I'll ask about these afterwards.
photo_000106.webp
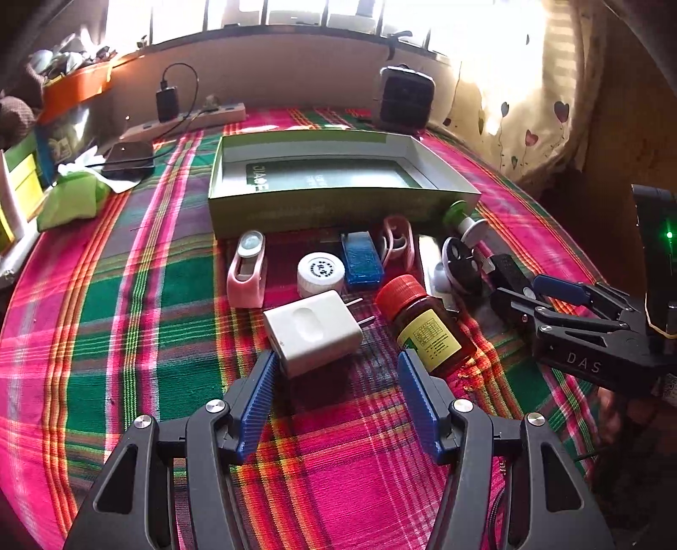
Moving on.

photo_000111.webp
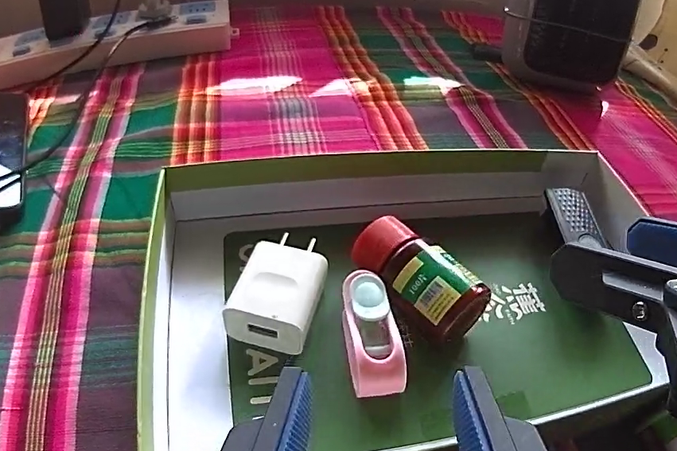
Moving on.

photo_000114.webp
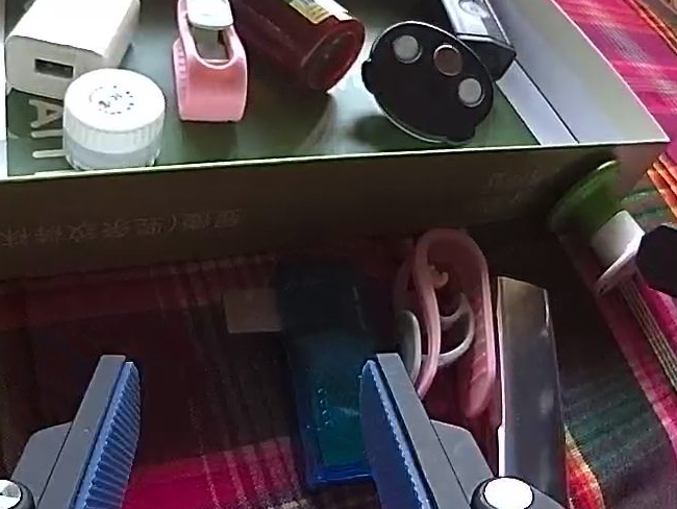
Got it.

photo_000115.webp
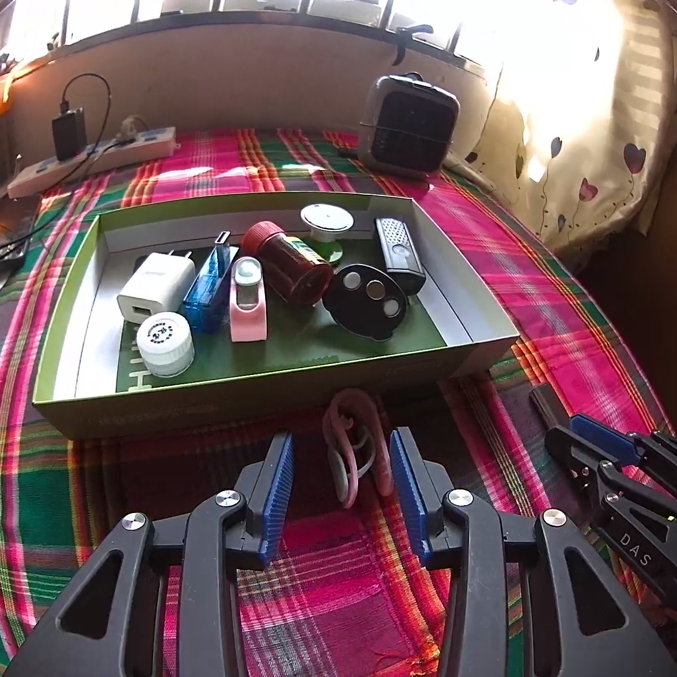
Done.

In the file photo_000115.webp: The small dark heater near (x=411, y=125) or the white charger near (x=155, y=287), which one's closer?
white charger
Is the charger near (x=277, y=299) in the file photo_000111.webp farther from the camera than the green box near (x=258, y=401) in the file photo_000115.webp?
yes
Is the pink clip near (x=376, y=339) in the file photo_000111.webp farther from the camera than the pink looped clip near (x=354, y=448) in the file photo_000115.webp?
yes
